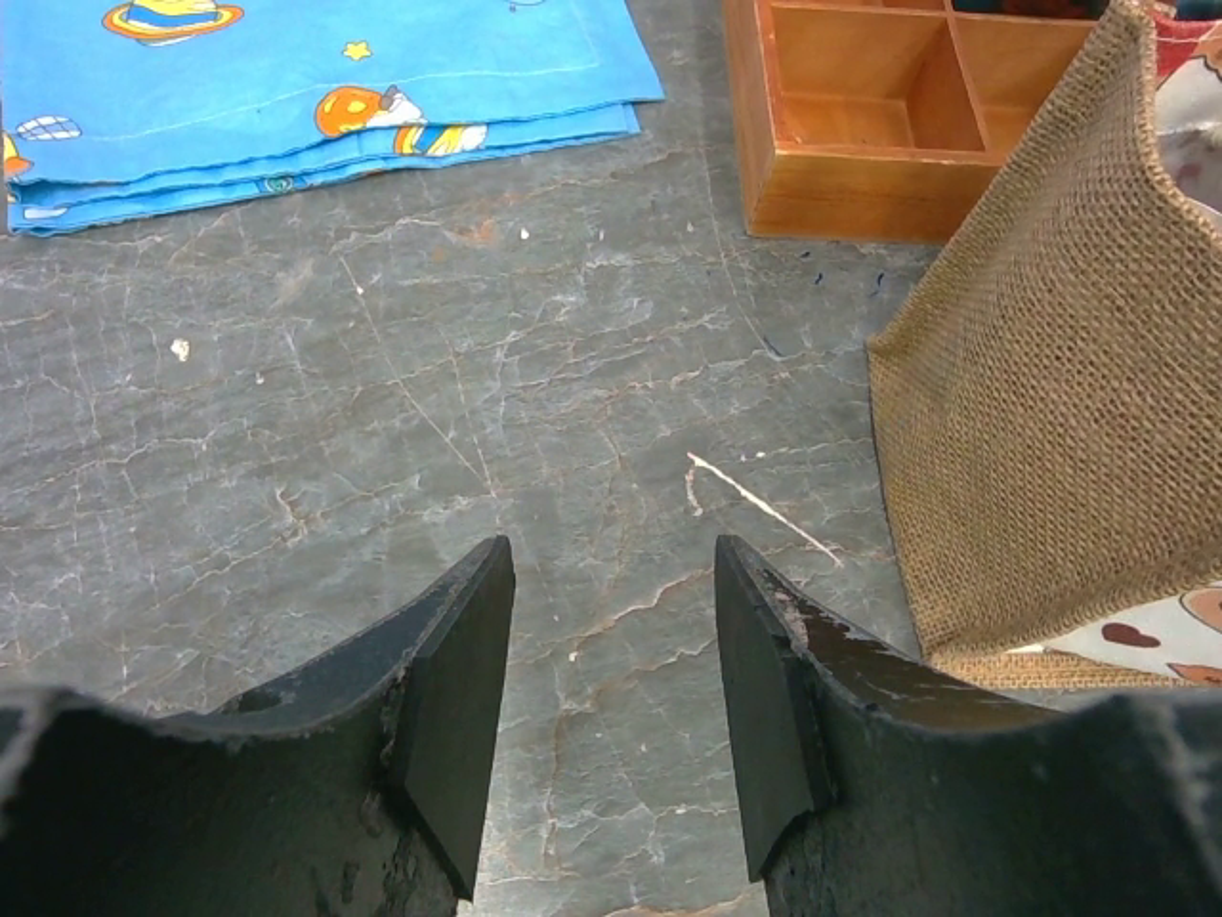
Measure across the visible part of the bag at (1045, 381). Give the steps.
Real size: about 18.2 cm
Opposite edges: (1045, 104), (1045, 686)
Apparent size = 686 - 104 = 582 px
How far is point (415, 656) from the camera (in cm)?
8.7
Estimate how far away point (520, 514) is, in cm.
26.7
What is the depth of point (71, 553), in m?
0.250
